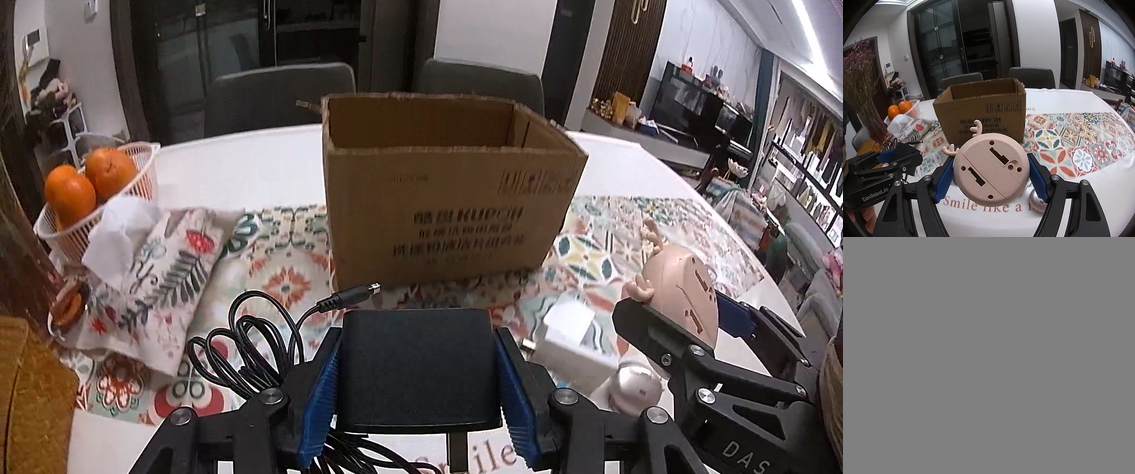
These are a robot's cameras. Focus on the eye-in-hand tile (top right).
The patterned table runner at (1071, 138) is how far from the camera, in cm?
About 29.4 cm
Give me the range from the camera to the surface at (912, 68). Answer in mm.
About 1300 mm
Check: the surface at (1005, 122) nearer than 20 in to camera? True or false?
True
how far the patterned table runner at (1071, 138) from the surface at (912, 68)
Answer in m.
About 2.054 m
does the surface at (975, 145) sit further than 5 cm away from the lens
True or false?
True
